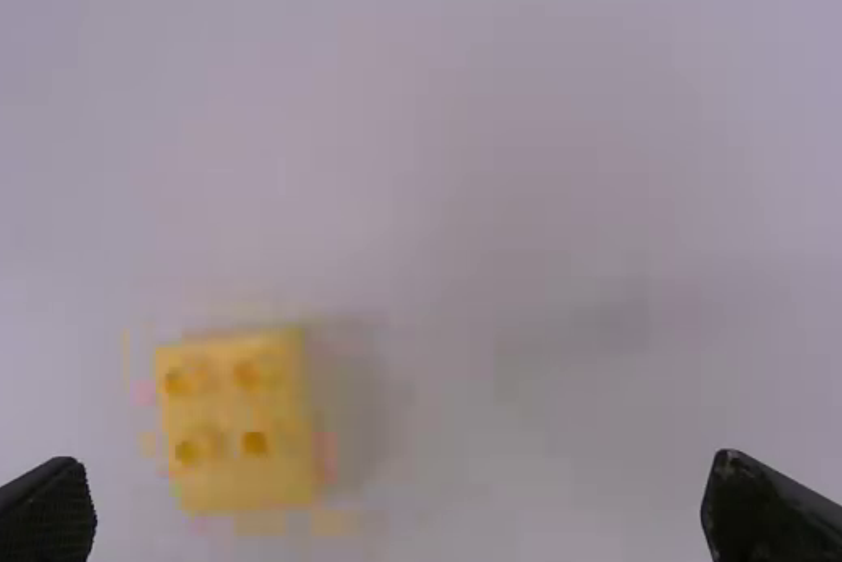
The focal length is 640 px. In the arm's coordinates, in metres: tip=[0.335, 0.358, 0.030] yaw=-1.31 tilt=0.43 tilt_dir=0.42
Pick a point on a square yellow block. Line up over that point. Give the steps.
Square yellow block: at (236, 421)
Going straight down, the gripper lands at: (415, 391)
Offset right in the picture ≈ -0.039 m
Offset up in the picture ≈ -0.002 m
Picture right, in the arm's axes = (cos(yaw), sin(yaw)) = (cos(-1.31), sin(-1.31)) = (0.258, -0.966)
Picture up, in the arm's axes = (-sin(yaw), cos(yaw)) = (0.966, 0.258)
Move = offset right · picture right + offset up · picture up = -0.039 · (0.258, -0.966) + (-0.002) · (0.966, 0.258) = (-0.012, 0.037) m
Goal = tip + move = (0.335, 0.358) + (-0.012, 0.037) = (0.323, 0.395) m
Distance to move = √((-0.012)² + 0.037²) = 0.039 m
Already lined up (within 0.02 m)? 0.039 ≥ 0.02, so no
